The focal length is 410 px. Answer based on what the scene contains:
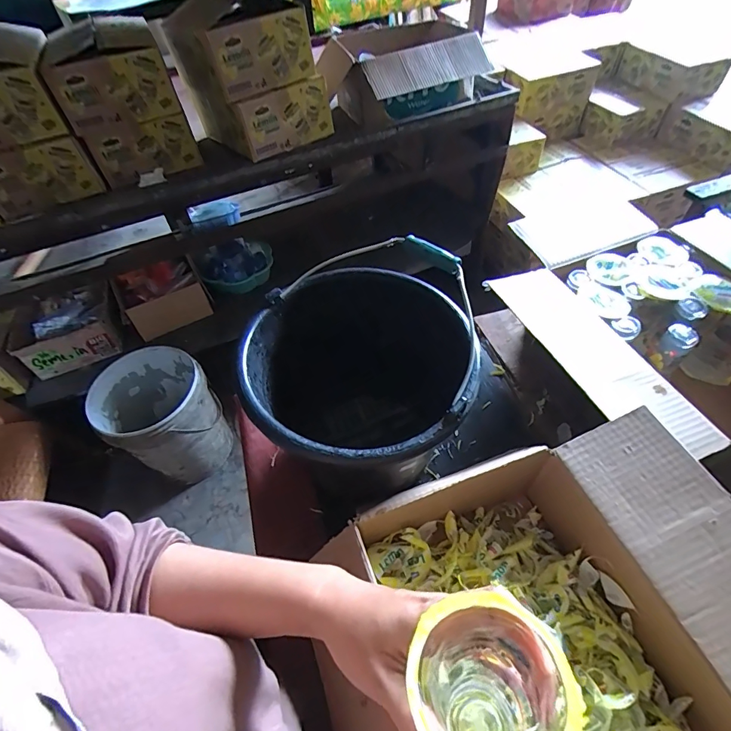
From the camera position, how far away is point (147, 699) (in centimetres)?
19.3

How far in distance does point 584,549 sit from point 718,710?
0.15 metres

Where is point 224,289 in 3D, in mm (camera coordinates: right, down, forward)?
(-482, -258, 1399)

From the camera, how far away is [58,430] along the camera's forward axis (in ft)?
3.98

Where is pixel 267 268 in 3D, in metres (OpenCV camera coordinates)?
(-0.335, -0.333, 1.405)

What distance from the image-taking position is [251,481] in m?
0.63

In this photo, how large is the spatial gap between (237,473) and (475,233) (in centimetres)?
124.9

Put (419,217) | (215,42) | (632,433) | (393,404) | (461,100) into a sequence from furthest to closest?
(419,217) → (461,100) → (215,42) → (393,404) → (632,433)

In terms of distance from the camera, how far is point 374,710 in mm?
374

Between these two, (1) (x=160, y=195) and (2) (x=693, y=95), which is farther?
(2) (x=693, y=95)

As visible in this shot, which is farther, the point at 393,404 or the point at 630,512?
the point at 393,404

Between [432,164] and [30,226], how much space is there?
1.08 metres

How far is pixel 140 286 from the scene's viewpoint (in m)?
1.34

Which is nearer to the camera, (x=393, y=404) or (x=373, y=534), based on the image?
(x=373, y=534)

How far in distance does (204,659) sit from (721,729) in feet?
1.43

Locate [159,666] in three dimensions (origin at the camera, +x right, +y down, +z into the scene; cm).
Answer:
(-10.5, 15.3, 20.9)

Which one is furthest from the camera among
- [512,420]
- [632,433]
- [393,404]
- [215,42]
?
[215,42]

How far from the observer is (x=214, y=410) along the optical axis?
1.27m

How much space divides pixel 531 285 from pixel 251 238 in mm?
1080

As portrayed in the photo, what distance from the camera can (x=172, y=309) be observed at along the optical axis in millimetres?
1305

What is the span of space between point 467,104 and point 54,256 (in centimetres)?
187.1

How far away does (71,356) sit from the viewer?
1.22 meters

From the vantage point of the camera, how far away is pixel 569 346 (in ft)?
1.83
